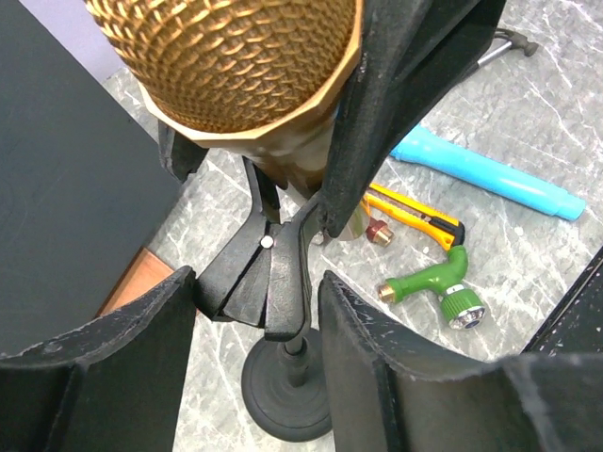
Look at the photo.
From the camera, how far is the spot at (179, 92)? 0.073 m.
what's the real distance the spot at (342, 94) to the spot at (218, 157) 0.489 m.
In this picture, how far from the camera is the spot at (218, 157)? 0.559 m.
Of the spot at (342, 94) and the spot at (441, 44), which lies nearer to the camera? The spot at (342, 94).
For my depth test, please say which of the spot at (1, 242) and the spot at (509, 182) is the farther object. The spot at (509, 182).
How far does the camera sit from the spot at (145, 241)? 0.496 m.
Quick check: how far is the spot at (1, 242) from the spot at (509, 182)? 0.524 m.
